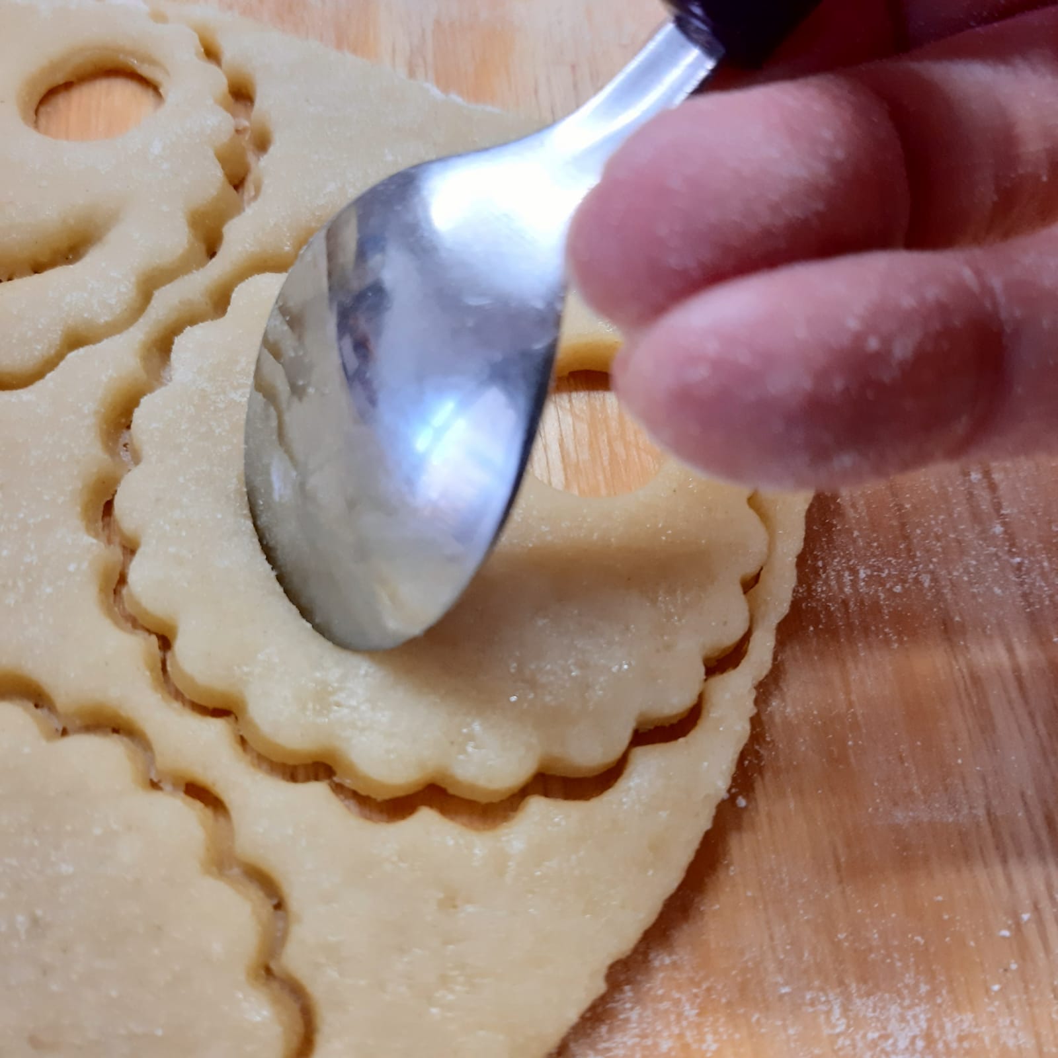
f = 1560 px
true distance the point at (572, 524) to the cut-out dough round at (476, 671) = 2.0 cm
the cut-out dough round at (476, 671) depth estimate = 15.8 cm
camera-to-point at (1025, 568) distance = 17.8 cm
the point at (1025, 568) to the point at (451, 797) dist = 7.1 cm
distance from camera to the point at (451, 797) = 16.0 cm
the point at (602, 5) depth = 21.6 cm
